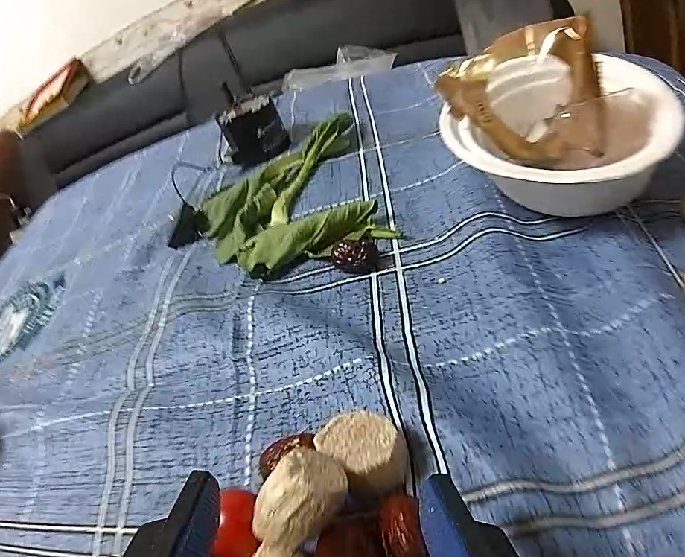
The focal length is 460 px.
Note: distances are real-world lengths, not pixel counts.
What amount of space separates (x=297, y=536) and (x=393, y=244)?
179mm

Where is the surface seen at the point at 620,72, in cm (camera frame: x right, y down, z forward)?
(17.5, -14.0, 23.2)

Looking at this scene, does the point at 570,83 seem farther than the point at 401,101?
No

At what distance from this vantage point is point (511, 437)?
0.518 feet

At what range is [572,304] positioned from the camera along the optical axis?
19.4cm

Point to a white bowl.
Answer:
[569,183]

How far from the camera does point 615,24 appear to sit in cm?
104.8

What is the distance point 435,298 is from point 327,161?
0.195 meters

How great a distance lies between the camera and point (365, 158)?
0.363m

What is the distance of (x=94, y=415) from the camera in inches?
9.29

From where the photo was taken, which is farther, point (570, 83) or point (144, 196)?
point (144, 196)

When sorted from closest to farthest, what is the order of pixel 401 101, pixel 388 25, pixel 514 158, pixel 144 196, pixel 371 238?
pixel 514 158, pixel 371 238, pixel 401 101, pixel 144 196, pixel 388 25

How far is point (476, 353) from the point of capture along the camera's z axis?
7.67 inches

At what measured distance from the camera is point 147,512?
180 millimetres

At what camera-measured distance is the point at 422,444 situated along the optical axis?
167mm

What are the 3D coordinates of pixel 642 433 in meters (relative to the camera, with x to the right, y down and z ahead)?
(0.117, 0.053, 0.141)

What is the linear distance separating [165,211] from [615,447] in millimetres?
411

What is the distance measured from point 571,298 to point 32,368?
38.2 centimetres

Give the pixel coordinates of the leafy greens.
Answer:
(279,222)
